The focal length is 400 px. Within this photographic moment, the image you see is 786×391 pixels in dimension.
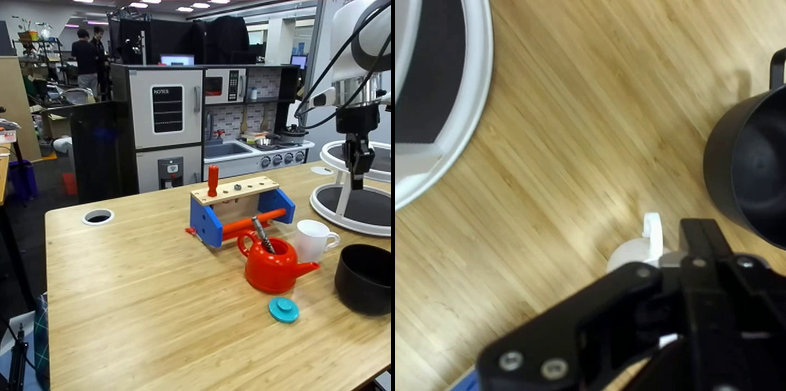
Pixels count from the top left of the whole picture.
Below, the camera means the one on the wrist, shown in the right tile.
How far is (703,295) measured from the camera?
0.100m

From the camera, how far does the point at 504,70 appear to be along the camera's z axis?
1.124 ft

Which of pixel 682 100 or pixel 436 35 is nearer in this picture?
pixel 436 35

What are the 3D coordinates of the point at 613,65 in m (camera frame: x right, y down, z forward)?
(0.020, -0.113, 0.345)

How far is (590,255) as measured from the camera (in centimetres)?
36.3

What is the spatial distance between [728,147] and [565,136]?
142 mm

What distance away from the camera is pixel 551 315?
10.2 centimetres

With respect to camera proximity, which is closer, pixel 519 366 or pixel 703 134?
pixel 519 366

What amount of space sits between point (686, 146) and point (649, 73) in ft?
0.239

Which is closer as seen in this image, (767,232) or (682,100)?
(767,232)

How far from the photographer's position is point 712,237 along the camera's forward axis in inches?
5.70

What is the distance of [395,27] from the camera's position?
0.550 feet

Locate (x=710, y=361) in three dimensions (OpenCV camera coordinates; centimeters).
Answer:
(2.3, 3.2, 7.5)

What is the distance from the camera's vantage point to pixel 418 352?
0.368 m

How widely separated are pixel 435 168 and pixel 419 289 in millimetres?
111

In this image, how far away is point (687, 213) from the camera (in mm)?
363

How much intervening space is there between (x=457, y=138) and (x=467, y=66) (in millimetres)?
56
